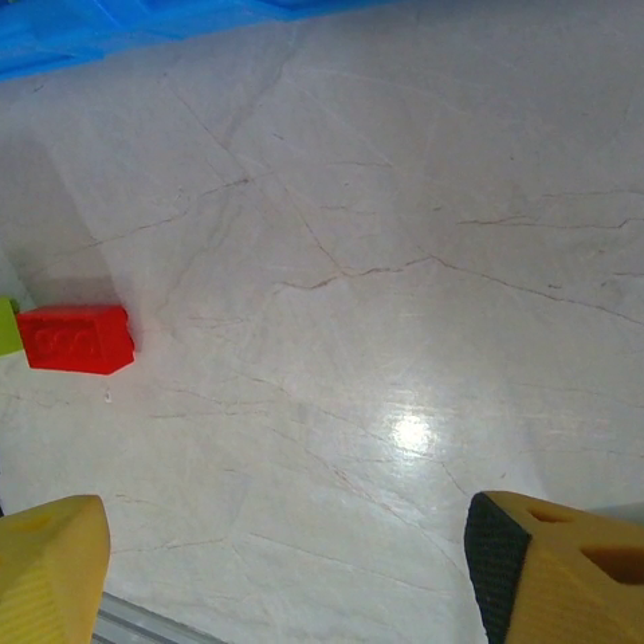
The red lego @ (66,338) would fall on which page of a book spread, right or left, if the image is printed mirrored?
1) right
2) left
1
If arms enter from the left and right edges of the photo and the nearer arm always does the grasp, should the right arm take the red lego @ (66,338)?
1) yes
2) no
2
